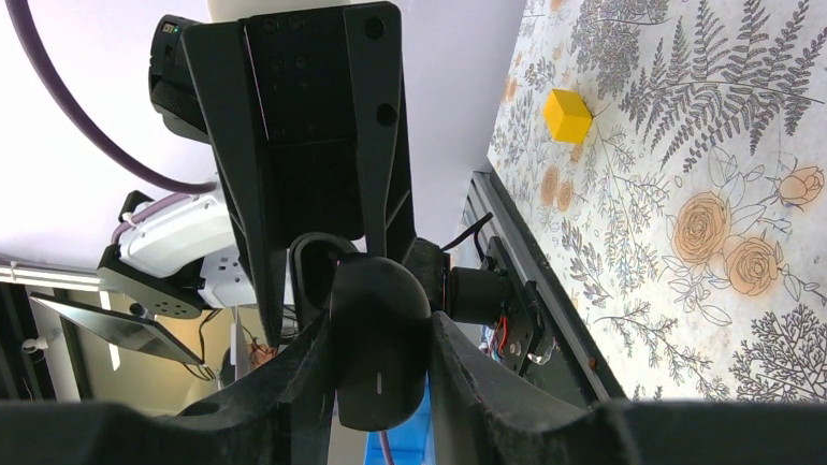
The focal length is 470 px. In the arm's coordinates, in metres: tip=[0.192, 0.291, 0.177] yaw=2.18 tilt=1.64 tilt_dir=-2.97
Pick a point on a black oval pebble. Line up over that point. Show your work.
Black oval pebble: pixel (380, 371)
Where the gripper would land: right of the image
Gap right in the image ~ -0.001 m
Gap up in the image ~ -0.025 m
Image right, in the arm's axes = (cos(yaw), sin(yaw)) = (cos(2.18), sin(2.18)) = (-0.572, 0.820)
Image up, in the arm's axes = (-sin(yaw), cos(yaw)) = (-0.820, -0.572)
Move = gap right * image right + gap up * image up = -0.001 * (-0.572, 0.820) + (-0.025) * (-0.820, -0.572) = (0.021, 0.013) m
Target = tip + move = (0.192, 0.291) + (0.021, 0.013) = (0.213, 0.304) m
Length of the move = sqrt(0.021**2 + 0.013**2) = 0.025 m
Lined up already (within 0.02 m)? 0.025 >= 0.02, so no
